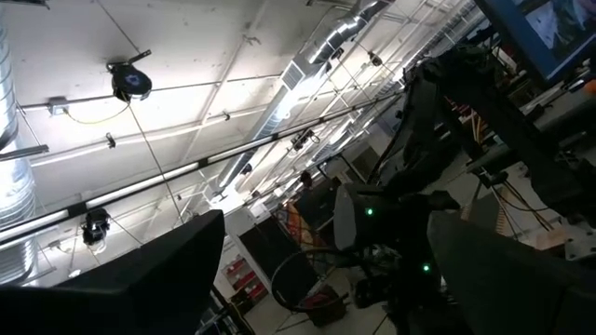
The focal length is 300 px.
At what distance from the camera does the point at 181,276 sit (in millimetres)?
74

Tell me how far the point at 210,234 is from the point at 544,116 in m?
1.118

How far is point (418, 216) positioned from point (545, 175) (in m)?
0.295

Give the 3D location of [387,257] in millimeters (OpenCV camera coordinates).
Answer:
(99, 99, 341)

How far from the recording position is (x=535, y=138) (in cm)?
47.9

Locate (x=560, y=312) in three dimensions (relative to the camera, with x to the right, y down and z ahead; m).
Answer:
(0.051, 0.028, 0.058)

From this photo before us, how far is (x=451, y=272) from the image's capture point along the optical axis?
0.092 m

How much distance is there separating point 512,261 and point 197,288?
80 mm

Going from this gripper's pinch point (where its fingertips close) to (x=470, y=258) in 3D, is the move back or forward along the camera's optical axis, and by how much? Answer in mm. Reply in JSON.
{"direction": "back", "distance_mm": 26}

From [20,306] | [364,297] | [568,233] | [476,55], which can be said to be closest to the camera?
[20,306]

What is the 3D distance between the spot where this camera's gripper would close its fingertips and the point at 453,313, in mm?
280

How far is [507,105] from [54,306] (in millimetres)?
589

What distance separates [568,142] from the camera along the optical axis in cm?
81.0

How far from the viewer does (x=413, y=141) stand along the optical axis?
0.375 m

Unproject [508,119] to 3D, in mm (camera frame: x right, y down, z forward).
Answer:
(336, -82, 482)

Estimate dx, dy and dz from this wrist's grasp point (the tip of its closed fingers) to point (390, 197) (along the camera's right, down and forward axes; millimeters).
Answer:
(95, 13, 244)

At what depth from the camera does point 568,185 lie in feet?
1.512

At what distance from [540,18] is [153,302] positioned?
1.101m

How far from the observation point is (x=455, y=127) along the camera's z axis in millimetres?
1046

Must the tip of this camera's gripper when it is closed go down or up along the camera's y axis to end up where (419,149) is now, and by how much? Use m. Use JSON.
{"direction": "up", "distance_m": 0.045}

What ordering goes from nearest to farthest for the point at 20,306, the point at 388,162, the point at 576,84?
1. the point at 20,306
2. the point at 388,162
3. the point at 576,84

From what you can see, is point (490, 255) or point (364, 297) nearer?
point (490, 255)

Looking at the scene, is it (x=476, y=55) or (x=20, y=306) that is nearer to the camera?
(x=20, y=306)

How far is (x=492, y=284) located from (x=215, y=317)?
3.417m

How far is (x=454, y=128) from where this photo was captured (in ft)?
3.444

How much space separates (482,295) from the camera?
3.12 inches
